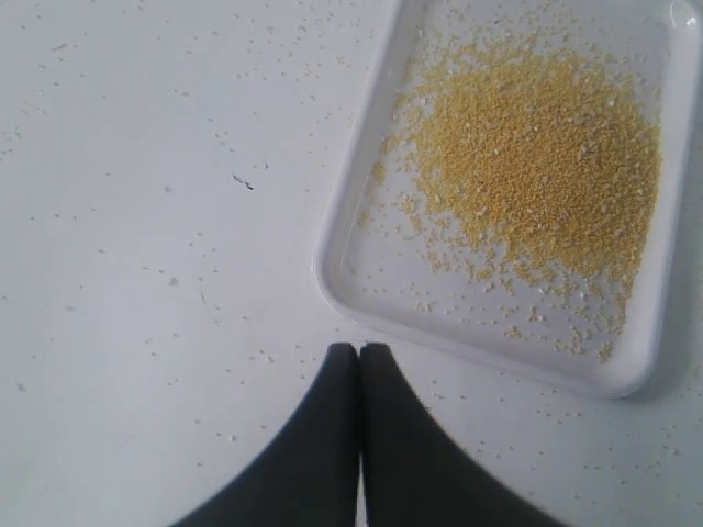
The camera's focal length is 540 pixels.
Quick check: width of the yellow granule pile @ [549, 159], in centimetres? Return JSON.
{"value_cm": 15.2}
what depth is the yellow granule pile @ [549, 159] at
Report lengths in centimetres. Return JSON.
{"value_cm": 31.5}
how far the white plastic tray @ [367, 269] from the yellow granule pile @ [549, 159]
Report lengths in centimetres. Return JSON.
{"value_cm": 12.4}
